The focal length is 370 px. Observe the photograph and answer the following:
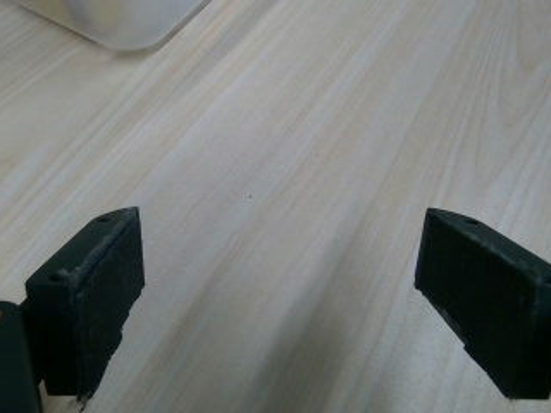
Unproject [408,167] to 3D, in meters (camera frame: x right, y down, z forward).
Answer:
(0.056, -0.016, 0.162)

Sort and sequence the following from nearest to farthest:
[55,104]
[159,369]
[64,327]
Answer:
[64,327], [159,369], [55,104]

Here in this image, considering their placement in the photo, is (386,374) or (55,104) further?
(55,104)

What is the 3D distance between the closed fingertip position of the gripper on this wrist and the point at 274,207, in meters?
0.034

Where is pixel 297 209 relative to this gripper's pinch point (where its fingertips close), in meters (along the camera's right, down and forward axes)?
(0.006, -0.005, 0.034)

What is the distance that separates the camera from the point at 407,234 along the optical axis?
147mm

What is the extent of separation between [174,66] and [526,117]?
0.167 metres

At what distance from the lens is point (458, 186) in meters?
0.160

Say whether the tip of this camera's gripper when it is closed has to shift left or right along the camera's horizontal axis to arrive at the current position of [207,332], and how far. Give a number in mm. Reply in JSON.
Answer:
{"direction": "left", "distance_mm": 24}

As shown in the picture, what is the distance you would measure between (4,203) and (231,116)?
98 mm

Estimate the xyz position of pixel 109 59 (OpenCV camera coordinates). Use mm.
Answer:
(-80, -71, 174)

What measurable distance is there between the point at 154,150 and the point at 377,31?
0.442 feet

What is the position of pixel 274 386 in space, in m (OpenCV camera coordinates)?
(0.000, 0.057, 0.117)

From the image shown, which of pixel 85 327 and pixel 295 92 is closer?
pixel 85 327

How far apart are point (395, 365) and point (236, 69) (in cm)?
14.2

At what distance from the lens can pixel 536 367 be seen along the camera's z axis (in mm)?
69

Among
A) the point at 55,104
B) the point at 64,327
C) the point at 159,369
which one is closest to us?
the point at 64,327

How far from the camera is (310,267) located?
136 mm

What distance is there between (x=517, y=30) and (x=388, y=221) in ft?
0.488

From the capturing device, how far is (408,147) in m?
0.167

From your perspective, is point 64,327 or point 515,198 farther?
point 515,198

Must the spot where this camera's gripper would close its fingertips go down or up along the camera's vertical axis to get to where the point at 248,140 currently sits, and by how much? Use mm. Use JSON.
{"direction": "up", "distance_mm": 35}

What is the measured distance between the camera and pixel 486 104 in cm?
18.4

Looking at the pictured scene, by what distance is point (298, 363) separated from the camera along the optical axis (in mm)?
121

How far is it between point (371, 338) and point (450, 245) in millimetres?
54

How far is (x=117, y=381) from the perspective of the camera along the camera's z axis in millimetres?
112

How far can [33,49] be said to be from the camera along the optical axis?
0.566 ft
